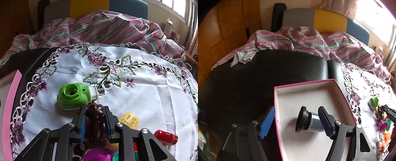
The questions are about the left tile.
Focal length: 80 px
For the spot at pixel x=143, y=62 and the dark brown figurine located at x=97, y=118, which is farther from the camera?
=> the spot at pixel x=143, y=62
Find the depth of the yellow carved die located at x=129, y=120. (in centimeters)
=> 12.7cm
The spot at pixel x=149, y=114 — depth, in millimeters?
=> 154mm
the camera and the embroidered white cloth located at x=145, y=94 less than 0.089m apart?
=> no
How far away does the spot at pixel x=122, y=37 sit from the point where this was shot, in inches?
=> 14.9in
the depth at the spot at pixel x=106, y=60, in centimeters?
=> 26.0cm
